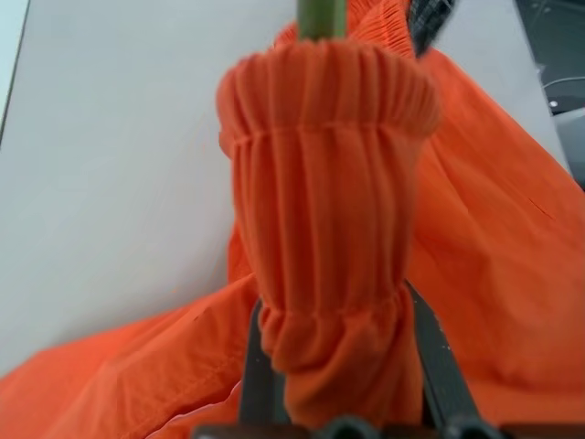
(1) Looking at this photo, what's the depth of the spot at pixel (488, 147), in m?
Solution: 0.189 m
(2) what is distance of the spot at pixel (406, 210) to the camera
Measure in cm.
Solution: 7.3 cm
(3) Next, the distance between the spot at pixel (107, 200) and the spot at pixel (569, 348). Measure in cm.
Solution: 28.4 cm
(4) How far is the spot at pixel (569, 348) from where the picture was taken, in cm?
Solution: 16.2 cm
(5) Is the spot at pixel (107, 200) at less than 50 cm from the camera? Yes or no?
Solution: Yes
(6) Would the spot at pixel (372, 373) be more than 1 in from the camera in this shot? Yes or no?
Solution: Yes
